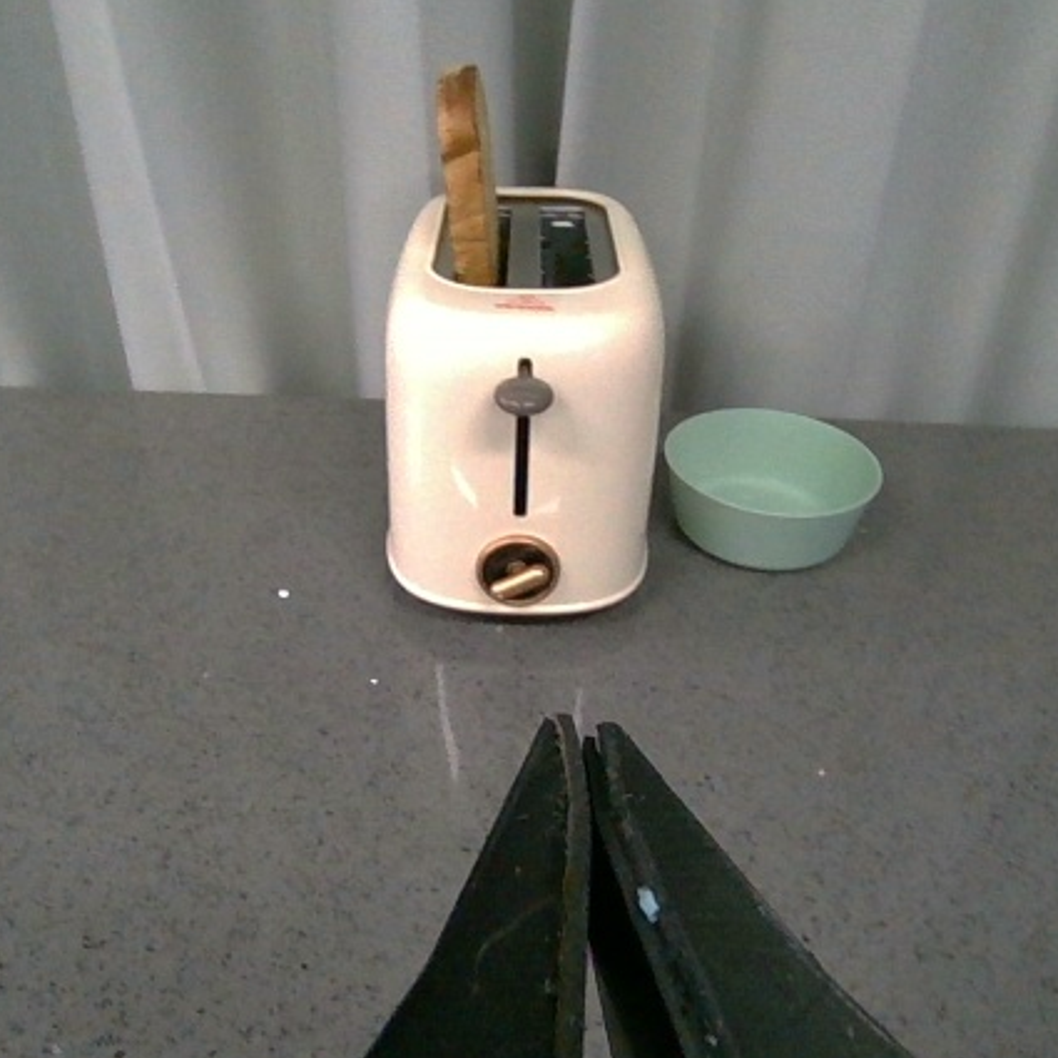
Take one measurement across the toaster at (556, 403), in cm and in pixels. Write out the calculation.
Actual size ≈ 12.2 cm
Edges: (387, 403), (658, 403)
Size in the image = 658 - 387 = 271 px
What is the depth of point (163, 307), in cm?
67.8
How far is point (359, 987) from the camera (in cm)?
33.7
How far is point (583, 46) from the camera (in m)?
0.555
